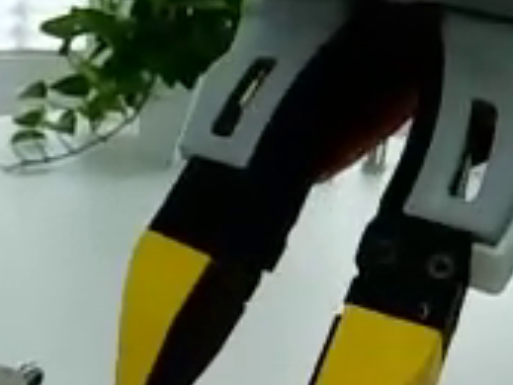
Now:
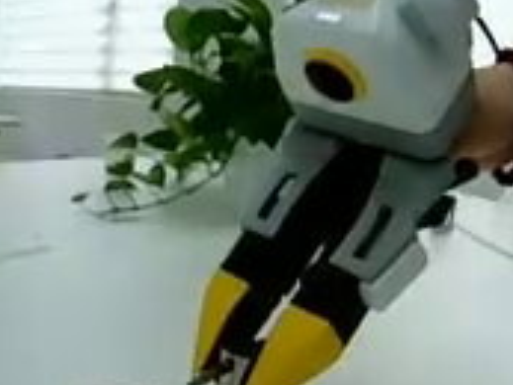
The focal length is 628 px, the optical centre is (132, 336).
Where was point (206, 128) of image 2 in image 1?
[118, 72]
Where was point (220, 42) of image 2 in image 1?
out of view
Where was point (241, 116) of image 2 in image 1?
[156, 57]
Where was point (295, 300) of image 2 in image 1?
moved
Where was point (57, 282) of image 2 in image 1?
out of view
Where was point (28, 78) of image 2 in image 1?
out of view
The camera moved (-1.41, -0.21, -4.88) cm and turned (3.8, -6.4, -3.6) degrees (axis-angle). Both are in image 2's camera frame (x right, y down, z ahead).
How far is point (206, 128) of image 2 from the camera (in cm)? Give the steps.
Match in image 1: (118, 72)
Lens distortion: too large to triangulate
Depth ≈ 83.7 cm
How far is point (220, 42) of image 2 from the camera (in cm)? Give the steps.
Match in image 1: out of view, so can't triangulate
Depth ≈ 85.6 cm
